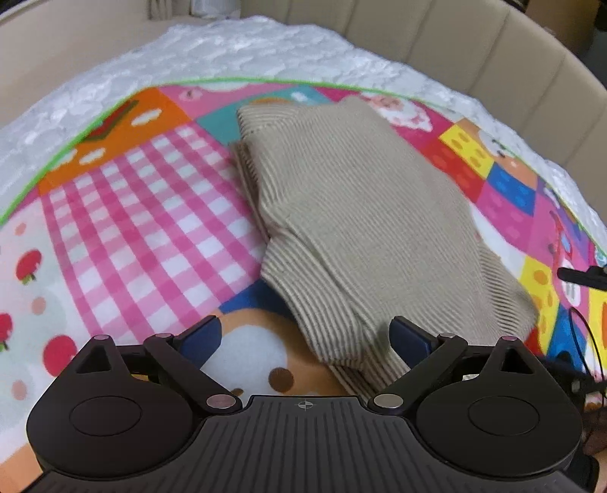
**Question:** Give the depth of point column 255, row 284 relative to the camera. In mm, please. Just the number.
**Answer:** 192

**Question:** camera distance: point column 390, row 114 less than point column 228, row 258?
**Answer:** No.

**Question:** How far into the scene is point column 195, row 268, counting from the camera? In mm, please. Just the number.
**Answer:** 187

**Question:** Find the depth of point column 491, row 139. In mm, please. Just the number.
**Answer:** 446

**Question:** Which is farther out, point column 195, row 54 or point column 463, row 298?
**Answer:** point column 195, row 54

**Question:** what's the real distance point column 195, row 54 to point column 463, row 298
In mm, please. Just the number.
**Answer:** 563

